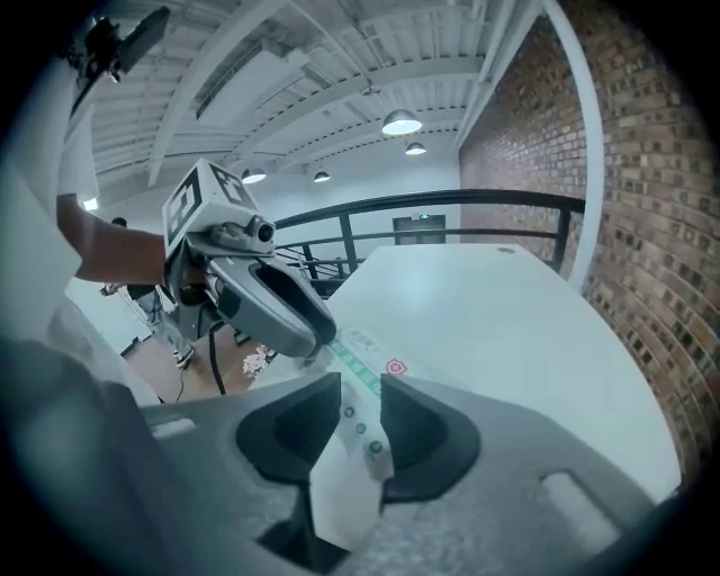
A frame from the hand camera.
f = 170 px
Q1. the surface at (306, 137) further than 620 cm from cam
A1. No.

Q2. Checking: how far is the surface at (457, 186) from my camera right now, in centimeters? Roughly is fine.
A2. 456 cm.

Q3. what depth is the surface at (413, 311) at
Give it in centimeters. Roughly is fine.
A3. Close to 32 cm.

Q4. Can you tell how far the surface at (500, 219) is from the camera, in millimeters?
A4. Depth: 1953 mm.

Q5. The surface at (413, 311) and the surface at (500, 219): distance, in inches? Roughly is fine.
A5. Estimated: 107 in.

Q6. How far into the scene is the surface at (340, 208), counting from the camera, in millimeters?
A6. It's 1071 mm away.

